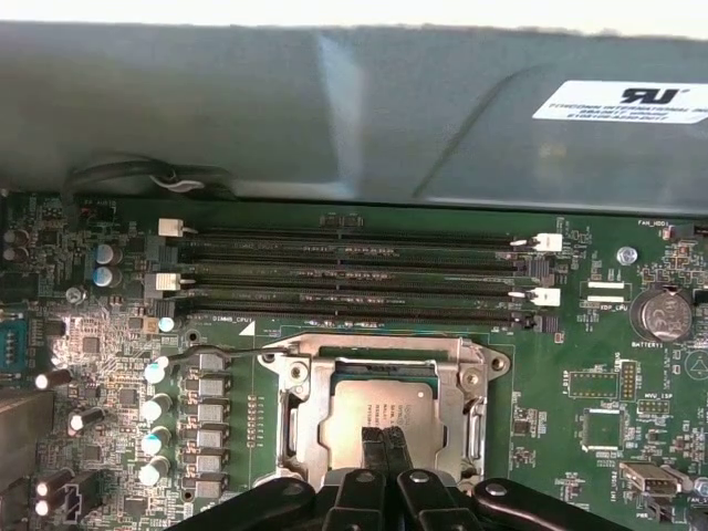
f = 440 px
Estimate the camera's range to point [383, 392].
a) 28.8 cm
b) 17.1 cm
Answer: b
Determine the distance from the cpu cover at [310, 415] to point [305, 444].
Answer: 1.2 cm
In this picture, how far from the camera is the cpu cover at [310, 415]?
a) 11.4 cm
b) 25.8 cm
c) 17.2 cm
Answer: c
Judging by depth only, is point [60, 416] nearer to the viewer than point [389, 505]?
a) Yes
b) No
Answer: b
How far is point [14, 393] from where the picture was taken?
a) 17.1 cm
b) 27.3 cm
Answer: a
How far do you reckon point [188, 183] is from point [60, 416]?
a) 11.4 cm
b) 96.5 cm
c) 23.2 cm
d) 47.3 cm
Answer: a
